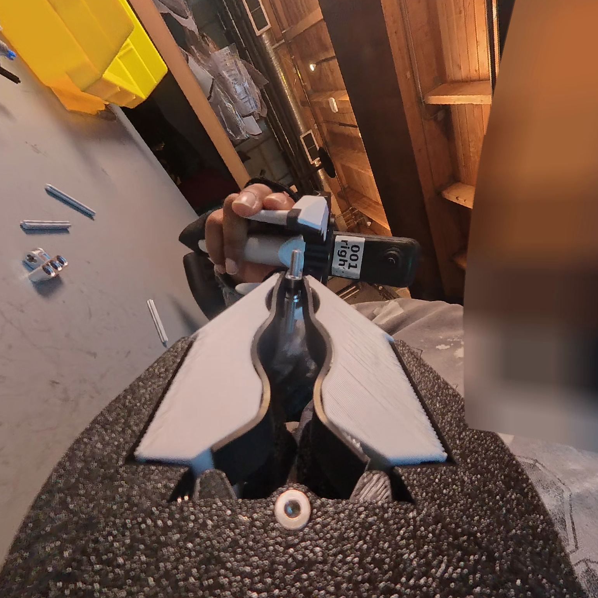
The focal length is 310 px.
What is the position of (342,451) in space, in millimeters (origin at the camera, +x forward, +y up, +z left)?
(68, -34, -10)

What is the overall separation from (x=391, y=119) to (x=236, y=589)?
4.695m

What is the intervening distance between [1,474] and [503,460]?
0.145 metres

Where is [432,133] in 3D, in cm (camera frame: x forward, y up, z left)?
(408.0, 210.2, -169.7)

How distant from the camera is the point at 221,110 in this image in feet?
2.162

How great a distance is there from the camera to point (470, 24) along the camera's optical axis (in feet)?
10.360

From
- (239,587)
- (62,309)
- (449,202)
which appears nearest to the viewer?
(239,587)

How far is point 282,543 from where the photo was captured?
1.84 inches

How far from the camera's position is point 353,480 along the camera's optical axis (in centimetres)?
6.8

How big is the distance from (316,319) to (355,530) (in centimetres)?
6.4

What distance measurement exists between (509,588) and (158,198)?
509 mm

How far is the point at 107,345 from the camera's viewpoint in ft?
0.593

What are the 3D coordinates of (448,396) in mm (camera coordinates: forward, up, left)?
(77, -24, -37)

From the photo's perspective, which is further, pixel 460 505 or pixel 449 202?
pixel 449 202

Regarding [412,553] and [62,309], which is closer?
[412,553]

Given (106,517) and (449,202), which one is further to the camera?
(449,202)

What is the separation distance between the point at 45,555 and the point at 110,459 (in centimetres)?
1.6

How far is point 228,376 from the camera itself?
82 mm

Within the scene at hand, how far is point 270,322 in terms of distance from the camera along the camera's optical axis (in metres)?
0.103

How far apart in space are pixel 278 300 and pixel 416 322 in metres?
0.330

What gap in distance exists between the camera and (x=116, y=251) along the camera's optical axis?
0.255 metres

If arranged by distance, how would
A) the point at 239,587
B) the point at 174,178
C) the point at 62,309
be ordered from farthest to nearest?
the point at 174,178 → the point at 62,309 → the point at 239,587

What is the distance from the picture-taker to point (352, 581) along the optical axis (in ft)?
0.140
